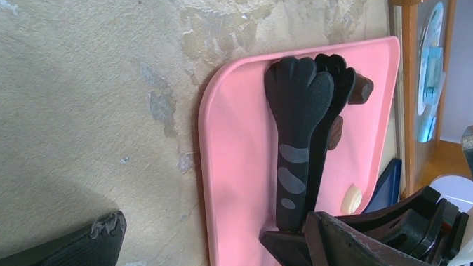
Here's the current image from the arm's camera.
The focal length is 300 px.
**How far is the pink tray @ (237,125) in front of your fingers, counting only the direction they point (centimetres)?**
6.8

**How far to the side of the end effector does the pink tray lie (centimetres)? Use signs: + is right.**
0.8

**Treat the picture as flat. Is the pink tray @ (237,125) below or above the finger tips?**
above

